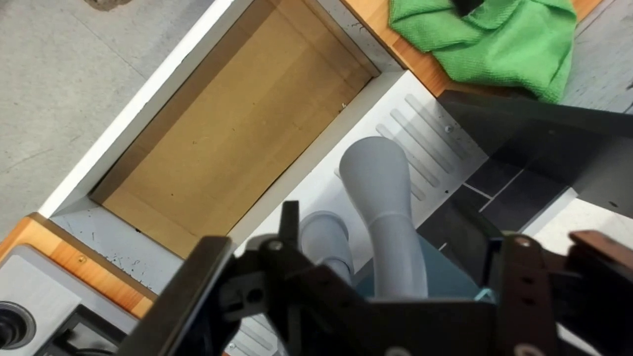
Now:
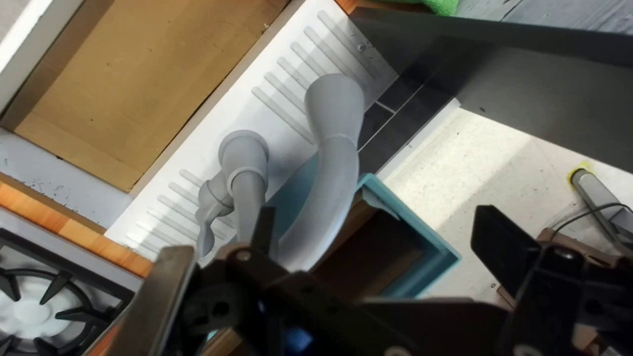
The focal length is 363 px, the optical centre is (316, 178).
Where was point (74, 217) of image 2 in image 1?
[148, 295]
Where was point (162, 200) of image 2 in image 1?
hidden
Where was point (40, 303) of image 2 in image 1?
out of view
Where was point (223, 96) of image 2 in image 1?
[306, 177]
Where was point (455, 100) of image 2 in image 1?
[571, 190]
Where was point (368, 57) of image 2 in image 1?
[455, 138]
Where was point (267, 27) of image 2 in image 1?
[344, 107]
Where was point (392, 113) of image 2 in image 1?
[488, 199]
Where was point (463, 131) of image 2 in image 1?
hidden
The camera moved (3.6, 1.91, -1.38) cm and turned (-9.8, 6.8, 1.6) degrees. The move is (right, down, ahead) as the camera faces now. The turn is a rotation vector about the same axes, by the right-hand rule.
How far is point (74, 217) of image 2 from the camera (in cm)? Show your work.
Same point in image 1: (148, 295)
Lens distortion: small
With the camera's turn undone = (148, 295) rotated by (9.8, -6.8, -1.6) degrees = (103, 240)
Parallax in x = 103 - 74 = 29 px
Pixels from centre = 103 - 316 = -213 px
Depth = (focal length * move right - pixels from centre * move ahead) / parallax = (363 * 3.6 - (-213) * (-1.38)) / 29 = (1306.8 - 293.94) / 29 = 1012.86 / 29 = 34.9 cm
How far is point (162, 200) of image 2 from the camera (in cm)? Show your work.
Same point in image 1: hidden, so can't triangulate
Depth ~ 35.5 cm
